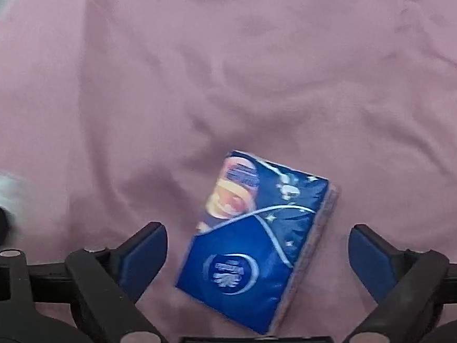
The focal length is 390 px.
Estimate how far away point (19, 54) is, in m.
0.291
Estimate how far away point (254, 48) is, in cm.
21.0
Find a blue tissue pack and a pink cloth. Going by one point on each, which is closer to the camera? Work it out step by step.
Blue tissue pack: pixel (264, 219), depth ≈ 15.9 cm
Pink cloth: pixel (402, 18), depth ≈ 18.8 cm
Depths: 15.9 < 18.8
Closer to the camera: blue tissue pack
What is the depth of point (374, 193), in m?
0.163
